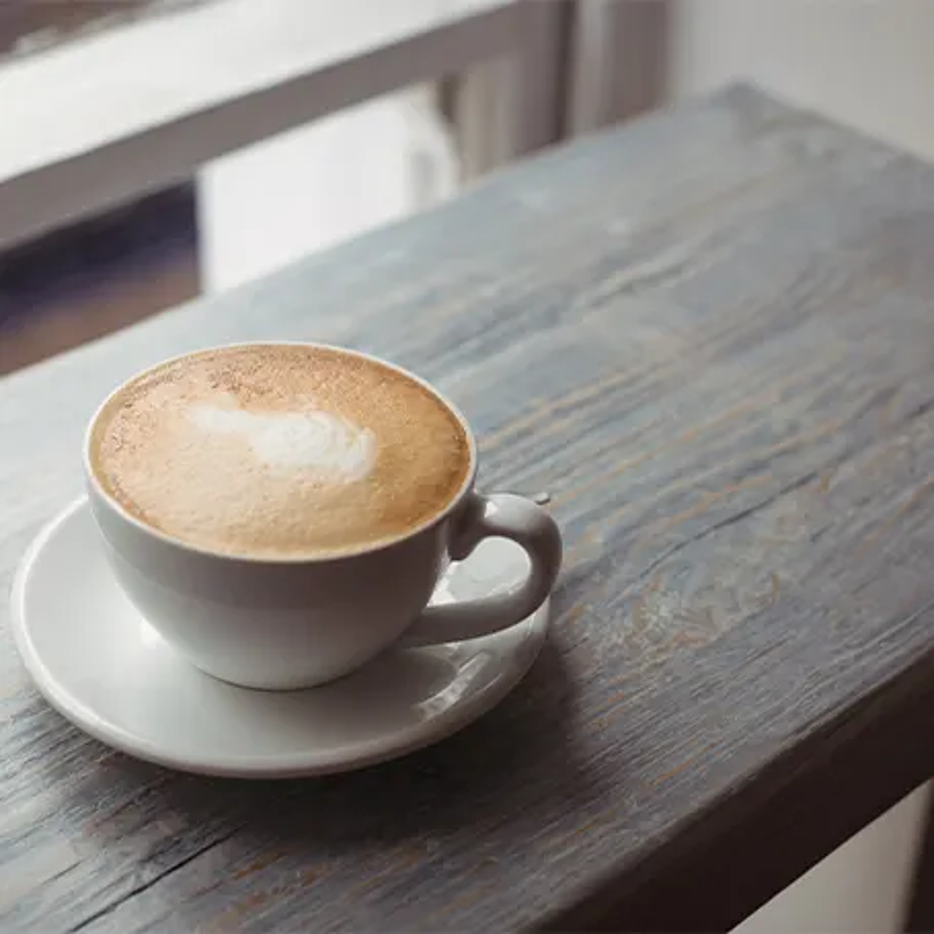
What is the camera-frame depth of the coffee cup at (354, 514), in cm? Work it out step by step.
Edges: (95, 514), (552, 517)
Physical span across the line of sight ≈ 11.5 cm
Apparent span = √((552 - 95)² + (517 - 514)²) = 457 px
Focal length ≈ 2230 px
Depth = focal length · physical span / apparent span = 2230 · 11.5 / 457 = 56.1 cm
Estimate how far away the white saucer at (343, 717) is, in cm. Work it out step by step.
Edges: (10, 610), (535, 660)
Physical span across the line of sight ≈ 13.6 cm
Apparent span = √((535 - 10)² + (660 - 610)²) = 527 px
Depth = focal length · physical span / apparent span = 2230 · 13.6 / 527 = 57.5 cm
